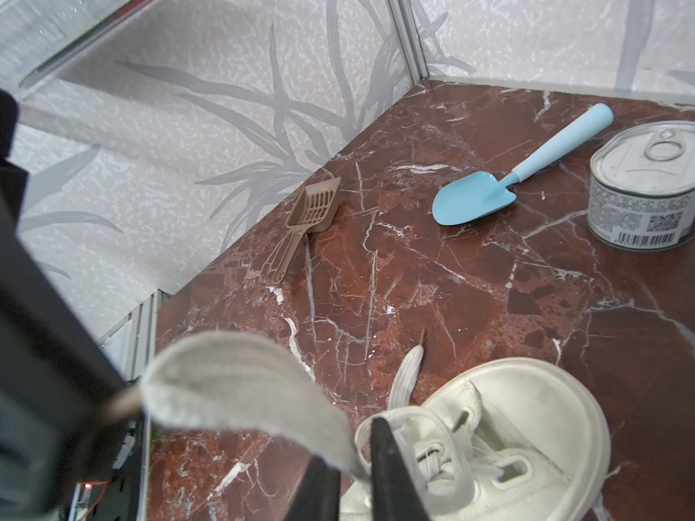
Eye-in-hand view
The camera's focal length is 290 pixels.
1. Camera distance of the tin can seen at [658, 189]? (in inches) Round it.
8
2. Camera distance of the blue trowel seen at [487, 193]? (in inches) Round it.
13
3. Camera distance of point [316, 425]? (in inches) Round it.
3
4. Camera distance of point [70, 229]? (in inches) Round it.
21
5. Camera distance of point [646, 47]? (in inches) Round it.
13
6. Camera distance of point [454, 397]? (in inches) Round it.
8
